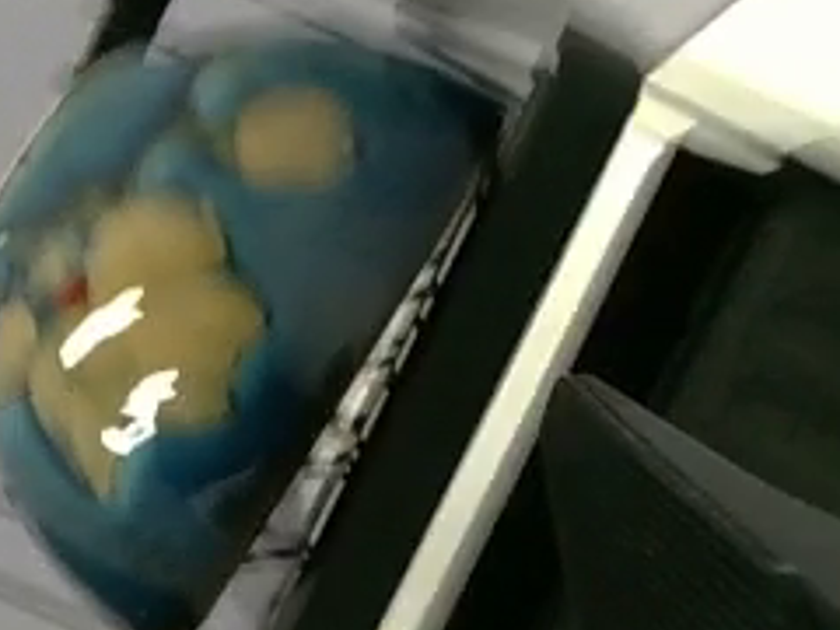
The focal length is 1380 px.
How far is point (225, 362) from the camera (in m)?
0.207
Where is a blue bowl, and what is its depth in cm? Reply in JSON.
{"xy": [208, 236], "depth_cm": 21.0}
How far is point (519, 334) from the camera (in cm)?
22.3
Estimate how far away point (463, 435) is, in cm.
22.4
